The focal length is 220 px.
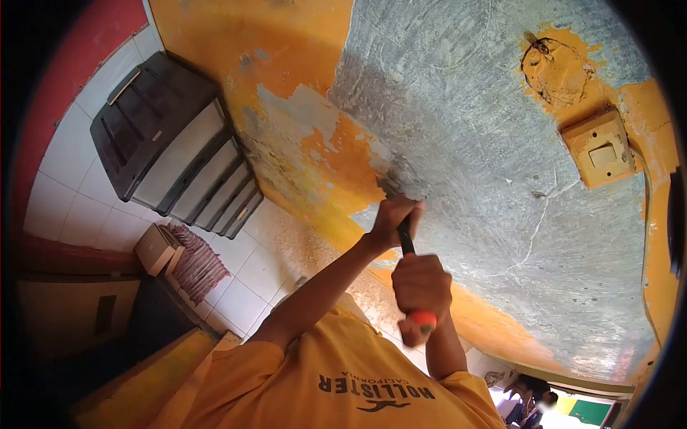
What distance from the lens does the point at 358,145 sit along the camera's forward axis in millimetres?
401

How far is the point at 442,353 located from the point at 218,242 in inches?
59.30

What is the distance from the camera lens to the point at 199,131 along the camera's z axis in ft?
1.61

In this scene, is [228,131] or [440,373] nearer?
[440,373]

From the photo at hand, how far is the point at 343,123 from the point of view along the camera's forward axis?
0.37m

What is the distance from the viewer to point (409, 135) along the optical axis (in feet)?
0.99

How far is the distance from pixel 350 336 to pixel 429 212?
309 mm

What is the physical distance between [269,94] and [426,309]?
1.628 feet

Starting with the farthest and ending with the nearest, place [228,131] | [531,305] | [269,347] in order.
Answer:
[228,131], [531,305], [269,347]

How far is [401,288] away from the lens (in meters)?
0.23

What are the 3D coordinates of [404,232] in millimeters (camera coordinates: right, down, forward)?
(87, 15, 336)

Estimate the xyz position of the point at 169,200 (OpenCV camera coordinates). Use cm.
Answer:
(-57.7, -7.2, 53.5)

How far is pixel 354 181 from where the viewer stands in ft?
1.79

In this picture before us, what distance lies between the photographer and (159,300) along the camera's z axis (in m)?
0.97

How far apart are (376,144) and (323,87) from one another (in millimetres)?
136

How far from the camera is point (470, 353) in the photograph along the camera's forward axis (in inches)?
66.04

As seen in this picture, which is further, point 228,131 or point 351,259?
point 228,131

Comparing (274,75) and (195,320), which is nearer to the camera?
(274,75)

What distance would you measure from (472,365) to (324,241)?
2132mm

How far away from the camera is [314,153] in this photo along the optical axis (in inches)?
21.46

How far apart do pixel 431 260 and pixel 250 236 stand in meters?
1.42

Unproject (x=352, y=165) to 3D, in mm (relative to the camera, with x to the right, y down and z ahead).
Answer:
(8, -129, 489)

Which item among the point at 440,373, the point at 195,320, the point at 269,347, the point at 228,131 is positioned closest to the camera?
the point at 269,347
